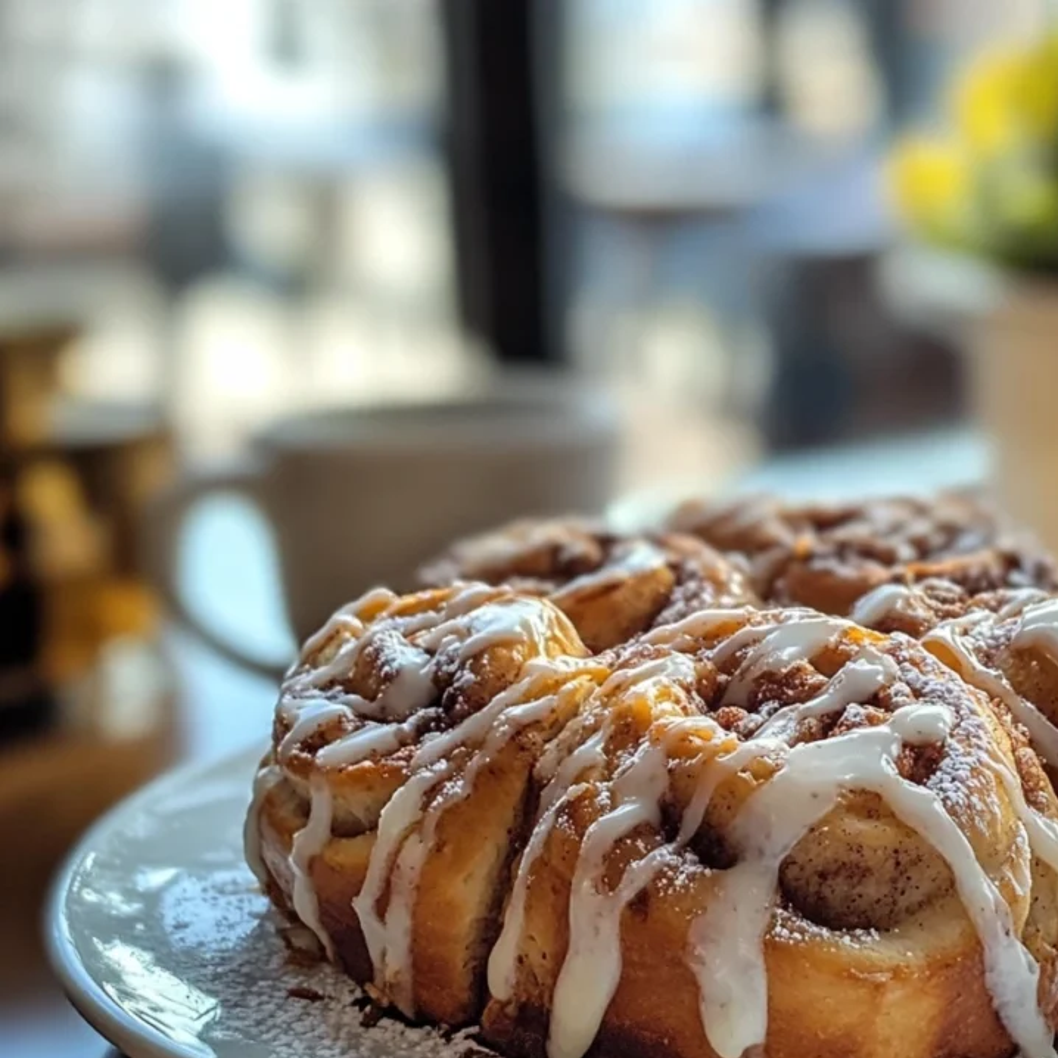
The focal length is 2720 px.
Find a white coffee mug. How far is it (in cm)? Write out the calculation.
Location: (397, 489)
Endpoints: (152, 570), (615, 417)
Apparent span = sqrt((615 - 152)^2 + (570 - 417)^2) = 488 px
Physical span: about 13.1 cm
Distance = focal length * physical span / apparent span = 2720 * 13.1 / 488 = 73.0 cm
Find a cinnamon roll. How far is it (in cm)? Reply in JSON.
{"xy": [766, 802], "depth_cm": 44.9}
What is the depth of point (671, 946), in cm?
44.6
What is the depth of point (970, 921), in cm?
45.2
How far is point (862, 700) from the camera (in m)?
0.473
